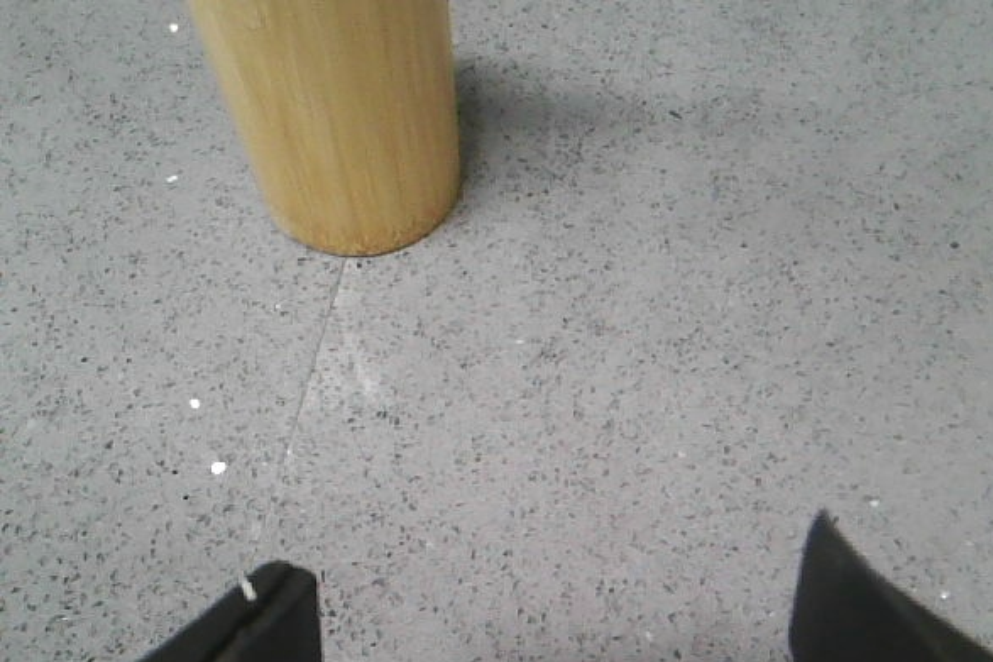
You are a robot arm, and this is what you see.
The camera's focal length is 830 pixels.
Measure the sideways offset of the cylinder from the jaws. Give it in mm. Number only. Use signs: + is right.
-65
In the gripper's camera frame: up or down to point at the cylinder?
up
